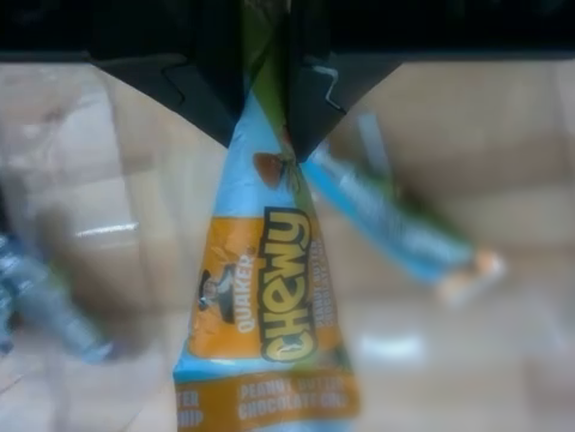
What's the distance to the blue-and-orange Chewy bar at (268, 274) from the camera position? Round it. Close to 7 centimetres.
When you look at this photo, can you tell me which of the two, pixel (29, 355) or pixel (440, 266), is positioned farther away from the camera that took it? Pixel (29, 355) is further away.
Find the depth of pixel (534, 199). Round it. Its depth is about 19 centimetres.
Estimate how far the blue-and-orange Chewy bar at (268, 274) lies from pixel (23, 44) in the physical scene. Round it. Around 5 centimetres, point to point.
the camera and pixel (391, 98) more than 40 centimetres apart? Nope
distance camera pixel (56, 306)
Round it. 26 centimetres.
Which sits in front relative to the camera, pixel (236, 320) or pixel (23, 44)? Pixel (23, 44).
